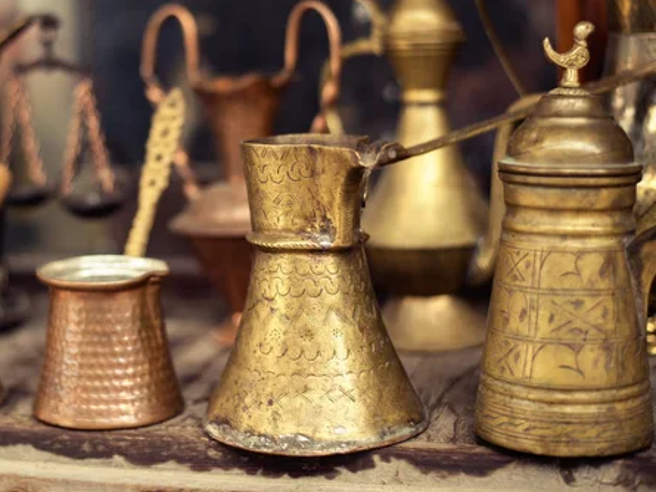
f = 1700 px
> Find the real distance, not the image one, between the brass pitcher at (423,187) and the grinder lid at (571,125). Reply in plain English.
That's roughly 21.8 cm.
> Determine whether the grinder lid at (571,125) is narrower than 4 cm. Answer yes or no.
no
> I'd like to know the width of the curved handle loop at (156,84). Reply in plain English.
About 4.0 cm, judging by the image.
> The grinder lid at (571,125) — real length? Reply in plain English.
It comes to about 8.4 cm.
